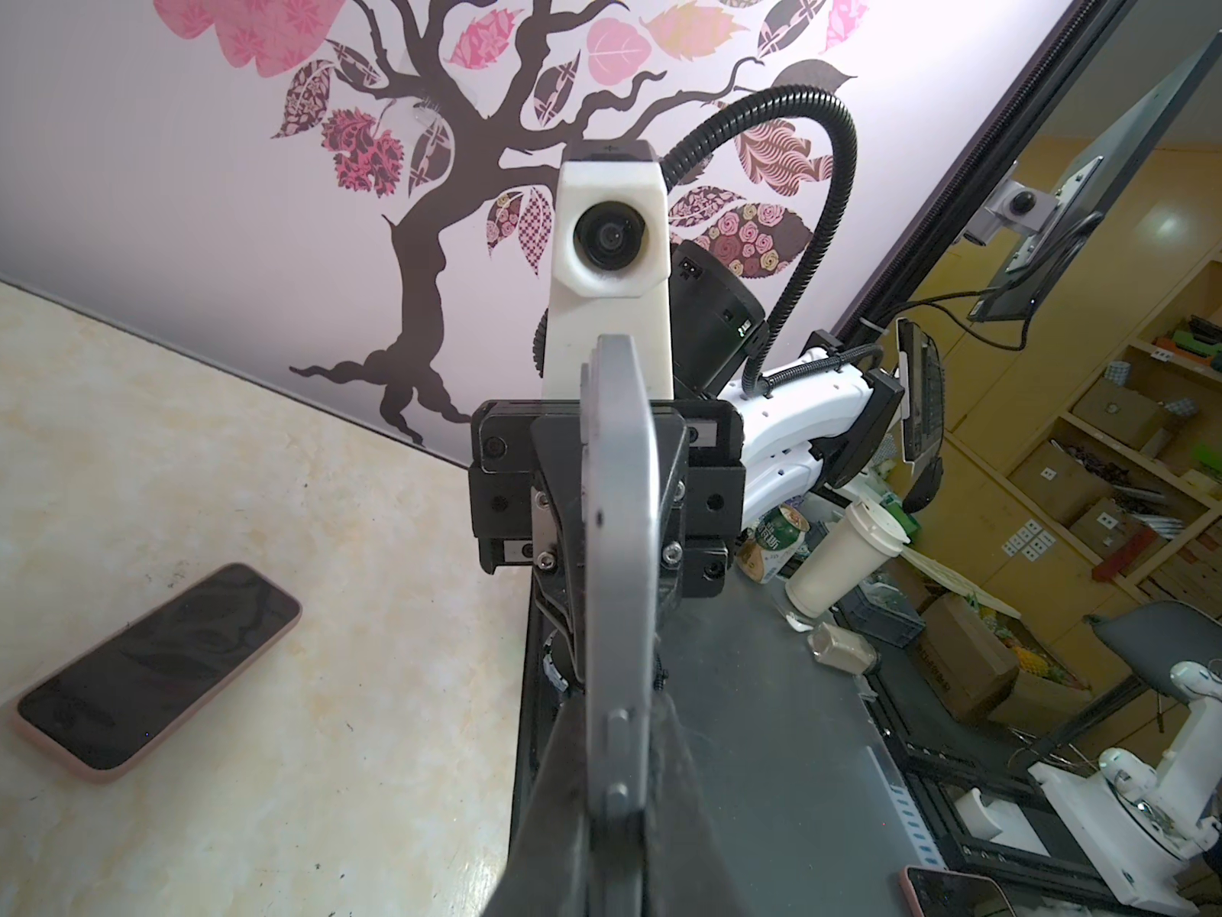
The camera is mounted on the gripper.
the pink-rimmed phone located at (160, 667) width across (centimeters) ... 7.7
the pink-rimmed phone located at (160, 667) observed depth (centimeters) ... 33.9
